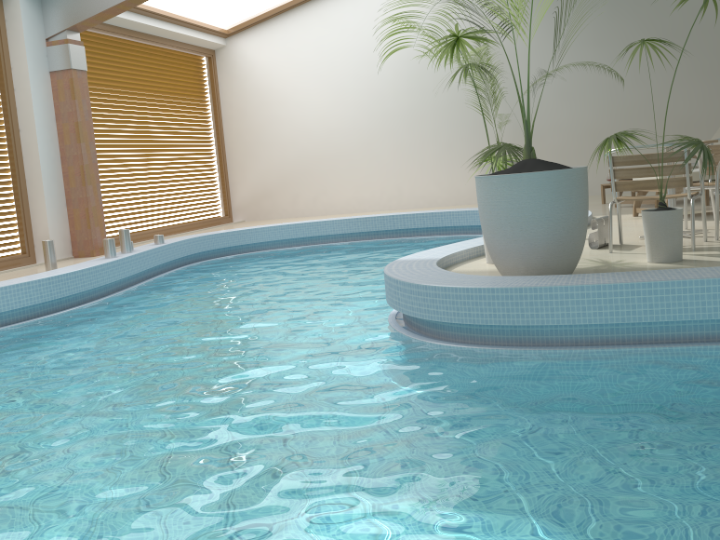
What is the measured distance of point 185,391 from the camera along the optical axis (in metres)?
4.08

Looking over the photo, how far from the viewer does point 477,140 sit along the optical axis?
519 inches

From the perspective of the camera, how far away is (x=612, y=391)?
345 cm

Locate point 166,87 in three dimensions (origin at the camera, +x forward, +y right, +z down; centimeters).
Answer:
(1297, -307, -290)

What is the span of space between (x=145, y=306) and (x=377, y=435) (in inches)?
172

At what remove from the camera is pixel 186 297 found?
7.43 meters

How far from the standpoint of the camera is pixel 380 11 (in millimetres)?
13319

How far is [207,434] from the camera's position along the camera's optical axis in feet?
11.0

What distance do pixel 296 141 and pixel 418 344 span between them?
983 centimetres

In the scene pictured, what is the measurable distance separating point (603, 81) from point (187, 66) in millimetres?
6738

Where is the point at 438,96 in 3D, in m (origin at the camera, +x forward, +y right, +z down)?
(13.25, 1.27, -2.80)

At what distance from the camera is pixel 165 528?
2.48 meters

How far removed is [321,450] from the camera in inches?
120

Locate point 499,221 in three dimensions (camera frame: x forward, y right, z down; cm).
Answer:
(476, 80, -28)

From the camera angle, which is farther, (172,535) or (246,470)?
(246,470)

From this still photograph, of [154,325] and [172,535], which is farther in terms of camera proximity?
[154,325]

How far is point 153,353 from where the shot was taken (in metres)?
5.08

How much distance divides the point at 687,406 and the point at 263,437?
1.64 metres

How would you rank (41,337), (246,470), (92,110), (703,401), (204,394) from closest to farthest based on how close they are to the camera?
(246,470)
(703,401)
(204,394)
(41,337)
(92,110)

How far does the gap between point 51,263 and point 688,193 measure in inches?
234

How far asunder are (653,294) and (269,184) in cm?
1077

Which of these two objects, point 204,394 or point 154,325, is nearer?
point 204,394

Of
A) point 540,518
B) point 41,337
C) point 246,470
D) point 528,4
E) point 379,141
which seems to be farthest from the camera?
point 379,141
